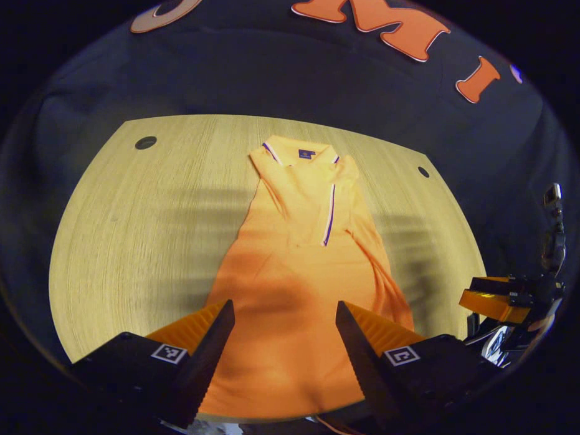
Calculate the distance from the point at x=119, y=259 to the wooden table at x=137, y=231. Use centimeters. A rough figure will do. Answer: ~6 cm
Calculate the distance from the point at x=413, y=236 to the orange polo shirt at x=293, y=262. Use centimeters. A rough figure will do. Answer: ~30 cm
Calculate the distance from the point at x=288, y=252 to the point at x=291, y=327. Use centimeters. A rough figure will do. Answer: ~13 cm
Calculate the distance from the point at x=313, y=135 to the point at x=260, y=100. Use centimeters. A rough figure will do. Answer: ~18 cm
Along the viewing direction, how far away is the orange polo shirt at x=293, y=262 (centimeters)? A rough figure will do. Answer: ~29 cm
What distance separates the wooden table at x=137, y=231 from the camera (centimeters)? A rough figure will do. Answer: ~25 cm
